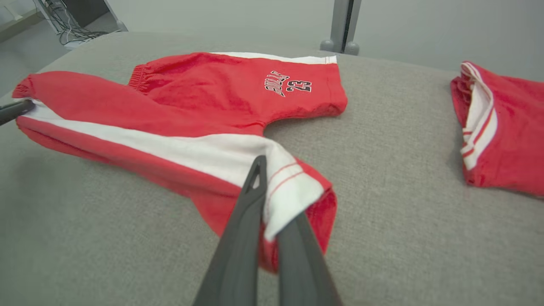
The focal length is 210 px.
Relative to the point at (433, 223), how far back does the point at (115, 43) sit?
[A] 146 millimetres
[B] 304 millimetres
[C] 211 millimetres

[B]

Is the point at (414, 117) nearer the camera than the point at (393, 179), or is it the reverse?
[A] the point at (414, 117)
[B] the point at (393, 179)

[B]

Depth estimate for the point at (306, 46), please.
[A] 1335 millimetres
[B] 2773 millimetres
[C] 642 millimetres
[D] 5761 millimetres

[C]

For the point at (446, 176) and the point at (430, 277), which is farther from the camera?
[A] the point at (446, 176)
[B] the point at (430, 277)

[A]

